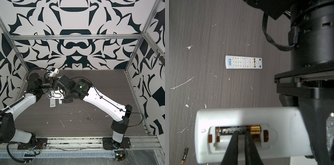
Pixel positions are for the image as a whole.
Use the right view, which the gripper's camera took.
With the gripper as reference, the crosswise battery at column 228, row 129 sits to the left.
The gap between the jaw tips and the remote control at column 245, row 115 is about 1.8 cm.
